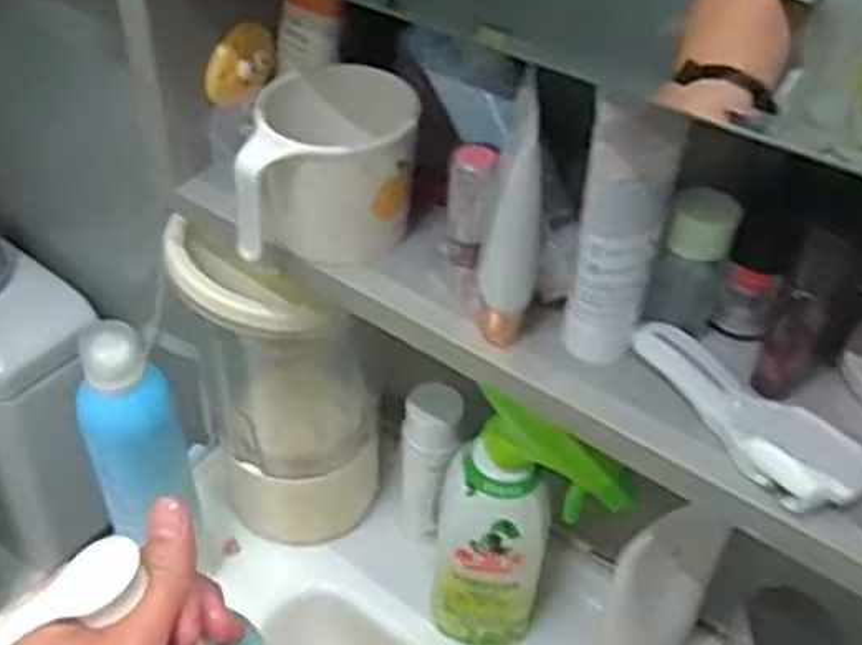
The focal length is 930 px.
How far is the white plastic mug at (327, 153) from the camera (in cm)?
45.3
